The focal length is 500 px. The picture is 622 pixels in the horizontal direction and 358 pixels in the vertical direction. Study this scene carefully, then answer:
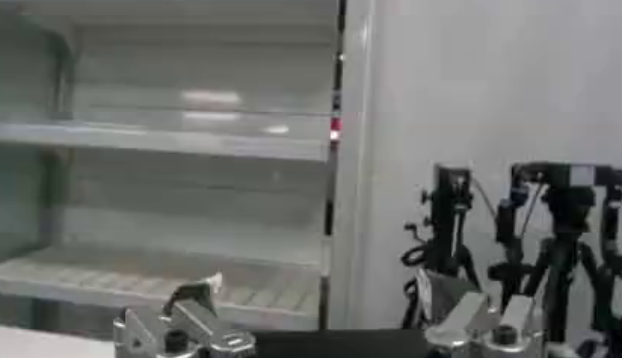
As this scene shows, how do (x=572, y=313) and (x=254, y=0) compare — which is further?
(x=572, y=313)

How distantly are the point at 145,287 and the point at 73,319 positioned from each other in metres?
0.520

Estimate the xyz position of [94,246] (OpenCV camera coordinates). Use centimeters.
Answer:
(-66.2, 20.8, 152.5)

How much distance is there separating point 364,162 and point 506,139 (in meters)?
0.436

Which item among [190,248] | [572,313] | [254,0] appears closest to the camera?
[254,0]

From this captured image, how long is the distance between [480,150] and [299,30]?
0.649 meters

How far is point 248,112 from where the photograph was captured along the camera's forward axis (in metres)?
1.480

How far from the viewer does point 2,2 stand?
1.252 metres

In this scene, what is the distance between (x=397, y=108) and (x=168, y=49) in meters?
0.720

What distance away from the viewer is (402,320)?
1.454 meters

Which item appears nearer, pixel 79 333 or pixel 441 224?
pixel 441 224

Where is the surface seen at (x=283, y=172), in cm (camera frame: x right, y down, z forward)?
(-8.0, -1.7, 144.3)

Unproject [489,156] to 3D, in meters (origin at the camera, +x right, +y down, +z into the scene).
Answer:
(0.545, -0.068, 1.519)

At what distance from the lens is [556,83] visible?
149.0 centimetres

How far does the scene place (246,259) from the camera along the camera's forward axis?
147.3 cm

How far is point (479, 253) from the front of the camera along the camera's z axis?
1470 mm

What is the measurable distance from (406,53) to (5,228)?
1270 mm

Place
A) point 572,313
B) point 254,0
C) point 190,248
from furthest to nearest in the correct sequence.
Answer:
point 190,248 > point 572,313 > point 254,0

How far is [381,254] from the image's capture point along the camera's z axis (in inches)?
60.00

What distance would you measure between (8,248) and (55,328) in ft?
1.025

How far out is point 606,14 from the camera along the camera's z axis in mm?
1459

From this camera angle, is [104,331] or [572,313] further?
[104,331]

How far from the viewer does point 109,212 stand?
1547 millimetres
